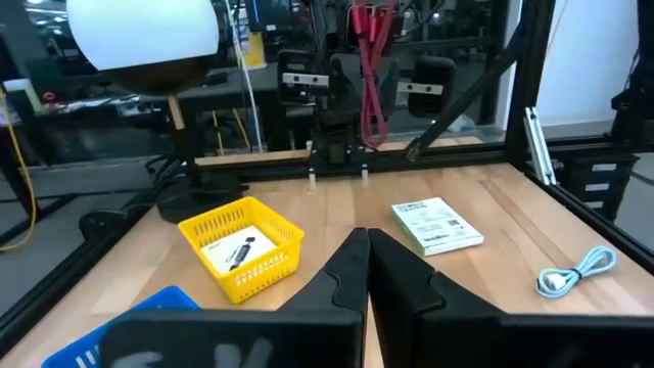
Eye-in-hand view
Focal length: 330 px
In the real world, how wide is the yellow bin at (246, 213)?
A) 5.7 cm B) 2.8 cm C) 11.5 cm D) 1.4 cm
C
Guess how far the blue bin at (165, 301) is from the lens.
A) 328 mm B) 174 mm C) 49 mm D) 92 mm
A
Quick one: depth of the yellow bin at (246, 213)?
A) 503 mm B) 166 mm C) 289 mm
A
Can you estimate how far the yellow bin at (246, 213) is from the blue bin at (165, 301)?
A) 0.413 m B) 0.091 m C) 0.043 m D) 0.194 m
D
